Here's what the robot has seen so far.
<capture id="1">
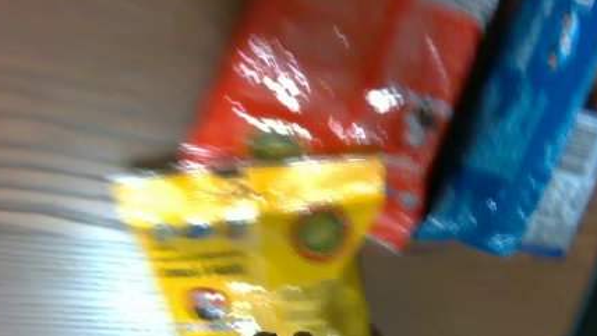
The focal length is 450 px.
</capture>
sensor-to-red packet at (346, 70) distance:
17.9 cm
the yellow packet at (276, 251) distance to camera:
19.5 cm
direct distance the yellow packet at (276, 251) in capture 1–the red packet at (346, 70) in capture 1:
8.1 cm
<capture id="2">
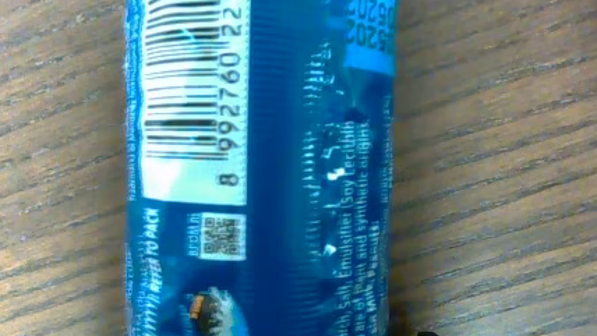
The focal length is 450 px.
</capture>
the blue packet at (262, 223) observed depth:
5.9 cm
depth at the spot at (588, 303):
9.8 cm
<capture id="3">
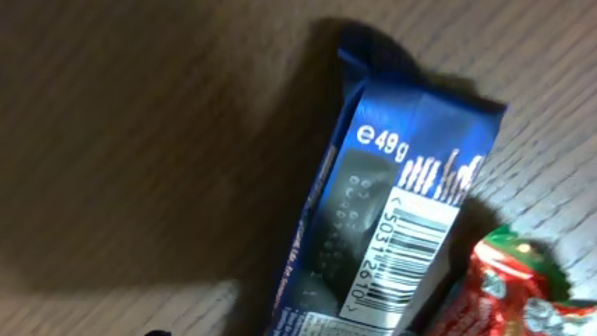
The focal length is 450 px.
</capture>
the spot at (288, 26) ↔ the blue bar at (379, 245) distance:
5.1 cm
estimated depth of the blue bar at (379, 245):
9.3 cm
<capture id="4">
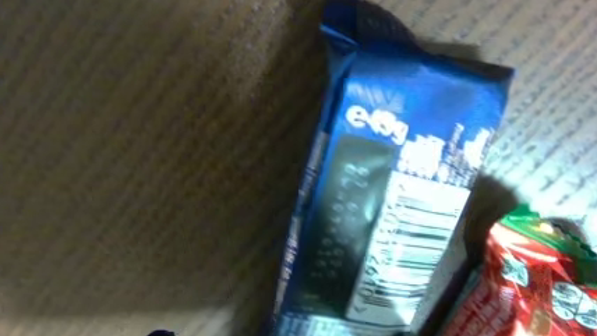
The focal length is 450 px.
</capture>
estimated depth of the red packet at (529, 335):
9.2 cm
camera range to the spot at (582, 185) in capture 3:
11.4 cm
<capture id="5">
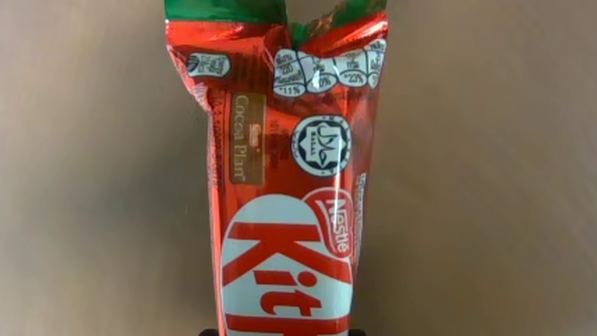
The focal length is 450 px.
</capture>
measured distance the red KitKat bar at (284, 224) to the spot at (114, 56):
13.7 cm
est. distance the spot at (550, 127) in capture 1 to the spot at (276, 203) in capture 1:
12.1 cm
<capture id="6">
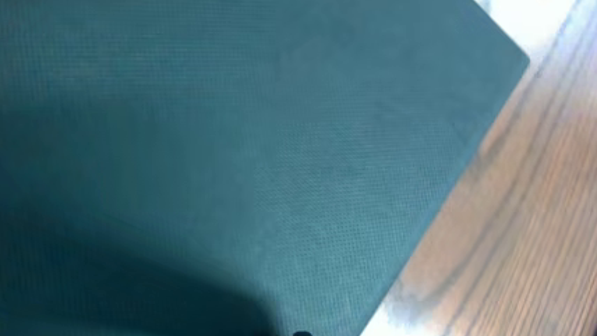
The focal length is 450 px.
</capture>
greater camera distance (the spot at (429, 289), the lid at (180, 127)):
The spot at (429, 289)
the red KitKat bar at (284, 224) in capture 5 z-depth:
7.4 cm
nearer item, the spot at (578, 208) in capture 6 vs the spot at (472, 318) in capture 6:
The spot at (472, 318) in capture 6
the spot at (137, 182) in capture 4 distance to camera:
9.9 cm
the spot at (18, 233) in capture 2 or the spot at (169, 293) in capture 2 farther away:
The spot at (18, 233) in capture 2
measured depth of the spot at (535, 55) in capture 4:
9.7 cm
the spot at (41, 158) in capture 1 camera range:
19.5 cm
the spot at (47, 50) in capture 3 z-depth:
9.8 cm
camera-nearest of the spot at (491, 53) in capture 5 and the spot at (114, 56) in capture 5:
The spot at (491, 53) in capture 5
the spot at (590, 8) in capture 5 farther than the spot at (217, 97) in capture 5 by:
3.1 cm
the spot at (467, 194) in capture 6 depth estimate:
26.7 cm
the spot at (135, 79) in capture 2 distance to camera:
6.4 cm
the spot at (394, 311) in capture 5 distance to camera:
12.8 cm
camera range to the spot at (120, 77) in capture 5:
17.7 cm
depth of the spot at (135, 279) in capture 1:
21.8 cm
